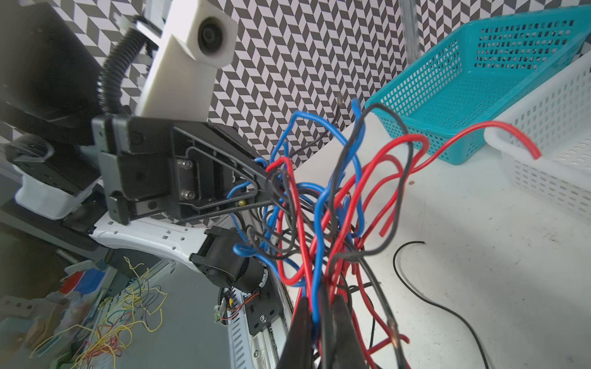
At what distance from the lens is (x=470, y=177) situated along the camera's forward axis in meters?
0.39

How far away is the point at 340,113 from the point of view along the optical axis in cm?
72.8

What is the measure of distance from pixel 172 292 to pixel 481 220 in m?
0.77

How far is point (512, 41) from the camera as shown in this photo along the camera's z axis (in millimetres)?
466

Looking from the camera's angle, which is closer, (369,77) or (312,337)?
(312,337)

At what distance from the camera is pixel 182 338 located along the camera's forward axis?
474 mm

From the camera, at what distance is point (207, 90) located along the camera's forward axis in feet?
0.51

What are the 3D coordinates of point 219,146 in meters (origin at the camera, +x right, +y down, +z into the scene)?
(-0.061, -0.028, 0.138)

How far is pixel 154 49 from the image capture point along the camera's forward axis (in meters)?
0.14

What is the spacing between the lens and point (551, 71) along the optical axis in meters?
0.34

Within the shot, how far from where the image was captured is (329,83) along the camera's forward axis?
0.66 m

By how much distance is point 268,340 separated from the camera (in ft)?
1.21

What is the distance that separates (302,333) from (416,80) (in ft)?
2.13

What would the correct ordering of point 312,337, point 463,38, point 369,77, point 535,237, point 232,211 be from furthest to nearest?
point 369,77 > point 463,38 > point 535,237 > point 232,211 > point 312,337

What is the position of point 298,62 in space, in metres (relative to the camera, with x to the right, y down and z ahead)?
(-0.030, -0.348, 0.594)

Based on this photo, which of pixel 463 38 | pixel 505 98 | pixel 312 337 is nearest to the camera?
pixel 312 337

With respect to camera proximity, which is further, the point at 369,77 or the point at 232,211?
the point at 369,77

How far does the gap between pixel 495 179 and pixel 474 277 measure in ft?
0.60

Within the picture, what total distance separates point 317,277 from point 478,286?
0.31 m

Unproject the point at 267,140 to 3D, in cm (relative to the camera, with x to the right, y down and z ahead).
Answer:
(-13.5, -15.2, 66.2)

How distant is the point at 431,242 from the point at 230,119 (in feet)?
1.86

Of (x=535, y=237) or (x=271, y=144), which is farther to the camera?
(x=271, y=144)

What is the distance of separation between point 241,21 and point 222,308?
2.072ft
